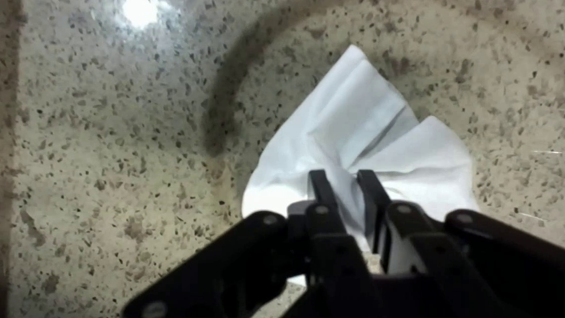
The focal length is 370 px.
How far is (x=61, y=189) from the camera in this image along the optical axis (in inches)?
7.93

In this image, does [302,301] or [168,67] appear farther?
[168,67]

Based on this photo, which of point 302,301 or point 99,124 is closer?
point 302,301

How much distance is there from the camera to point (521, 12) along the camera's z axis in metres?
0.19

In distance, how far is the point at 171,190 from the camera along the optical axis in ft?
0.66

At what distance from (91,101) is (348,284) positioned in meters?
0.17

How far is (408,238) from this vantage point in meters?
0.11

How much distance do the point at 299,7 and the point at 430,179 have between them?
111 mm

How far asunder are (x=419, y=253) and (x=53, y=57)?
0.674ft

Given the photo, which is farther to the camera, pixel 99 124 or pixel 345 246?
pixel 99 124

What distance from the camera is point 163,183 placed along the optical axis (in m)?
0.20

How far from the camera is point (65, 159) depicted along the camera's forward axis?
0.20m

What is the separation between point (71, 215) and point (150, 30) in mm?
111

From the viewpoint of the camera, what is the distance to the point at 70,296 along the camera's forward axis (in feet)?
0.67

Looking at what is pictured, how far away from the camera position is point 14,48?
0.648 feet

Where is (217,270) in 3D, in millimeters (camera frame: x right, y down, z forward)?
(-17, 29, 95)

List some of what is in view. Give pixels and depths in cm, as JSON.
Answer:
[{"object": "white cloth", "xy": [357, 110], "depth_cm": 18.3}]

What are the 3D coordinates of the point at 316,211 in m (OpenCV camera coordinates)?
(0.012, 0.018, 0.127)
